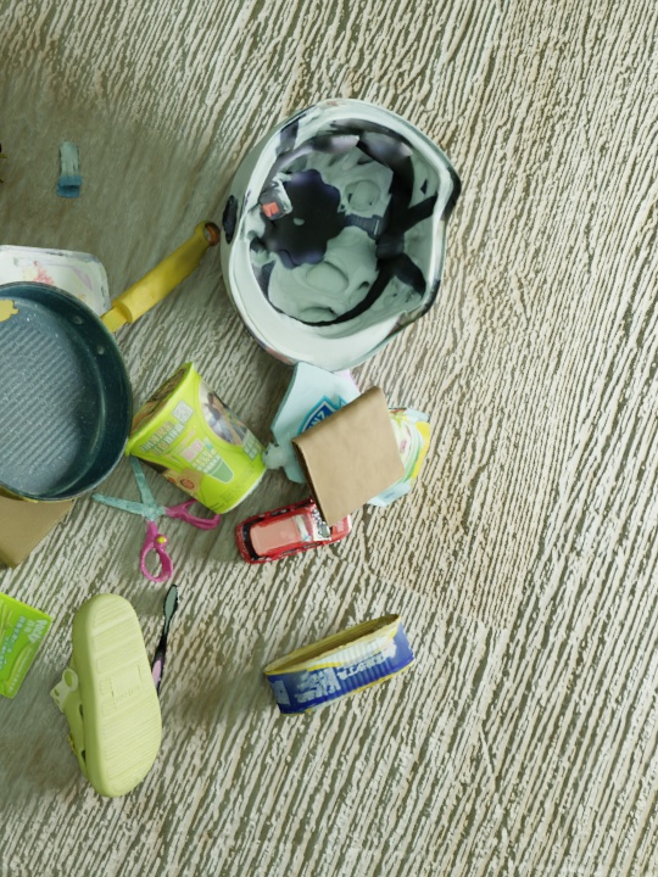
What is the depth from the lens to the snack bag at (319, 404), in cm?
110.0
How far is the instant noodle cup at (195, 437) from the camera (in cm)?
108.7
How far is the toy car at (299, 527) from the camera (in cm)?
112.2
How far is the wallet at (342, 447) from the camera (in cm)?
107.4
